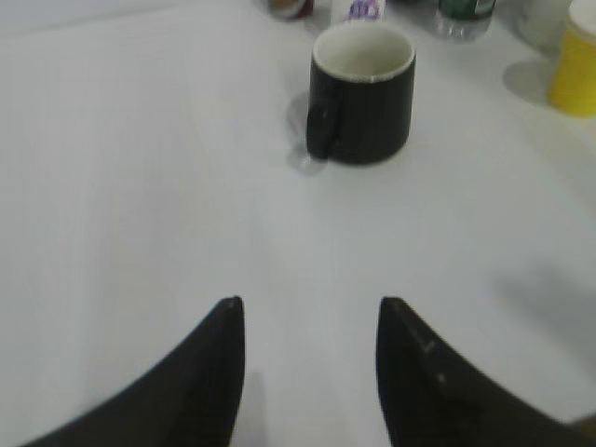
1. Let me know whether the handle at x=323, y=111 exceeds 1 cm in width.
Yes
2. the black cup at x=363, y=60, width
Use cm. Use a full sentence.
The physical width of the black cup at x=363, y=60 comes out to 8.1 cm.
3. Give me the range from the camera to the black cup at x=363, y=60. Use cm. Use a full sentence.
The depth of the black cup at x=363, y=60 is 39.4 cm.
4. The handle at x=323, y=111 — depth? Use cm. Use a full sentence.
Seen from the camera, the handle at x=323, y=111 lies at a depth of 34.4 cm.
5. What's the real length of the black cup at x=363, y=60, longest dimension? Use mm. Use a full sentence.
In real life, the black cup at x=363, y=60 is about 115 mm long.
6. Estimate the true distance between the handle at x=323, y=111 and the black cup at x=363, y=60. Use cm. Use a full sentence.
distance from the handle at x=323, y=111 to the black cup at x=363, y=60 is roughly 8.2 cm
